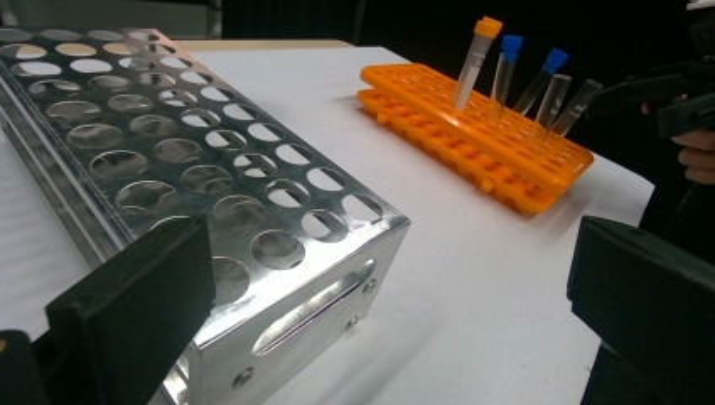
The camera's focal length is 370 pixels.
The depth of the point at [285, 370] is 156 mm.
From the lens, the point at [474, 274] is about 258 mm away.
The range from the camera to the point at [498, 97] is 359 mm.
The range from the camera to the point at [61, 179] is 148 mm.
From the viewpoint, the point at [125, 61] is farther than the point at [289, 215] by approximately 69 mm.
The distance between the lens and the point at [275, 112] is 375 mm.
